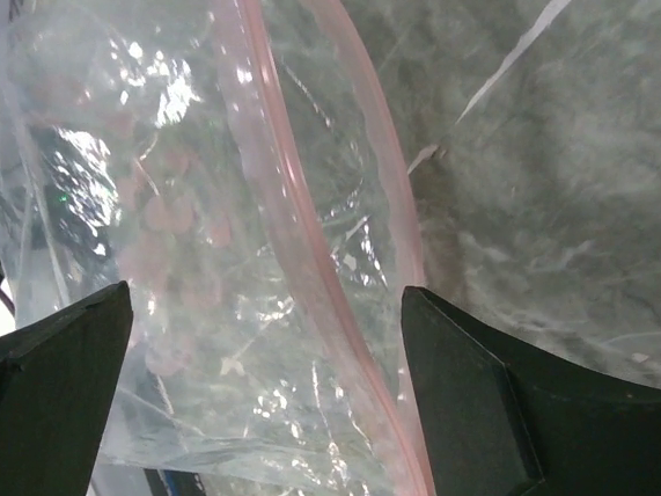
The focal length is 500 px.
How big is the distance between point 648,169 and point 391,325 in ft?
0.339

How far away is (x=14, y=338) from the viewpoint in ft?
0.320

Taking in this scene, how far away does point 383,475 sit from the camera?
219 mm

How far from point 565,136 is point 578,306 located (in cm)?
4.7

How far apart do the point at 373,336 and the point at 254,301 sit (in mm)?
84

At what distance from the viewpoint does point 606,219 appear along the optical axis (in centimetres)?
13.8

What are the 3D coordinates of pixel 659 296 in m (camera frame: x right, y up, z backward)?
(0.081, -0.012, -0.132)

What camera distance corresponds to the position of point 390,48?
0.582 ft

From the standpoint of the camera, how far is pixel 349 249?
211 mm

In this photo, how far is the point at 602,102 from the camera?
0.436ft

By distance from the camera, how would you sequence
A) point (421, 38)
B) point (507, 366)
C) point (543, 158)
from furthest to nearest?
point (421, 38), point (543, 158), point (507, 366)

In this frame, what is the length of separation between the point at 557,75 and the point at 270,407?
211 millimetres

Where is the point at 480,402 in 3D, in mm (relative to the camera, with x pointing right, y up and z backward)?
(27, -28, -94)

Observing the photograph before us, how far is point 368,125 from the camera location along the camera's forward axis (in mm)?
191

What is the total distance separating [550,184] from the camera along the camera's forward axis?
0.147 m

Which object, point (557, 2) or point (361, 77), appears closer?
point (557, 2)

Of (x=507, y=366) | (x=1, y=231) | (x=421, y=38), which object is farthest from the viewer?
(x=1, y=231)

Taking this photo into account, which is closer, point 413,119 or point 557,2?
point 557,2

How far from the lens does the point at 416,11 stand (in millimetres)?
167

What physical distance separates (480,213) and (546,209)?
21 millimetres

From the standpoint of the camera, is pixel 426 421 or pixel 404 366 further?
pixel 404 366

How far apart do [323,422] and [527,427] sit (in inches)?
7.05

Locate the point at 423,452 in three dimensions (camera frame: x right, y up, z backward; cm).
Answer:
(3.0, -6.7, -17.0)
